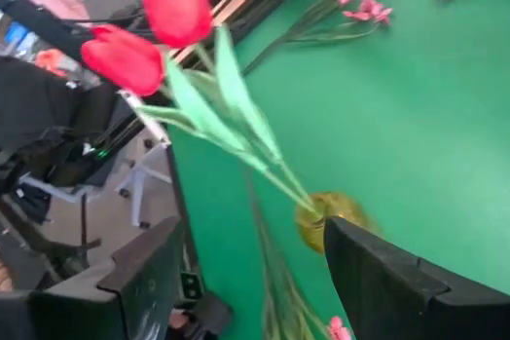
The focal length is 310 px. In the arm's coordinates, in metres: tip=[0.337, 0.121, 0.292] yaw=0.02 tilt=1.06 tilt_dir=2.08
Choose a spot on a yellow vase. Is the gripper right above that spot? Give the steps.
Yellow vase: at (335, 204)
Spot straight below the gripper: (427, 310)
Error right in the image ~ -0.030 m
Error up in the image ~ 0.082 m
Image right, in the arm's axes = (cos(yaw), sin(yaw)) = (cos(0.02), sin(0.02)) = (1.000, 0.020)
Image up, in the arm's axes = (-sin(yaw), cos(yaw)) = (-0.020, 1.000)
Move = error right * image right + error up * image up = -0.030 * (1.000, 0.020) + 0.082 * (-0.020, 1.000) = (-0.032, 0.081) m
Goal = tip + move = (0.337, 0.121) + (-0.032, 0.081) = (0.305, 0.202) m
Length of the move = sqrt((-0.032)**2 + 0.081**2) = 0.087 m
Lined up (within 0.02 m)? 0.087 >= 0.02, so no
